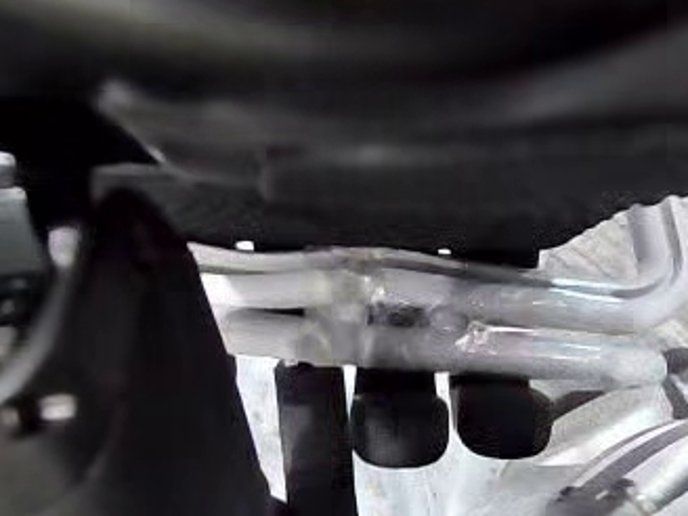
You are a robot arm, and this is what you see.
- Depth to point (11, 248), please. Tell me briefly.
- Around 5.6 centimeters.
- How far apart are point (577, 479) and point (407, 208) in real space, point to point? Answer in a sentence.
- It's about 8.6 centimeters.
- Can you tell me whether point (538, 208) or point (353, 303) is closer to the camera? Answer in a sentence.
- It's point (538, 208).
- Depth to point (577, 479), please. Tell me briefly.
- Around 12.1 centimeters.
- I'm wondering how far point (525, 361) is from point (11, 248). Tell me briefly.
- Somewhere around 7.7 centimeters.
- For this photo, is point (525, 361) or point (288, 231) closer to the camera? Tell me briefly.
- Looks like point (288, 231).
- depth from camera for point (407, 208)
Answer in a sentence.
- Point (407, 208) sits about 6.4 centimeters away.
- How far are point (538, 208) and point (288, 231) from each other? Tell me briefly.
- 2.8 centimeters
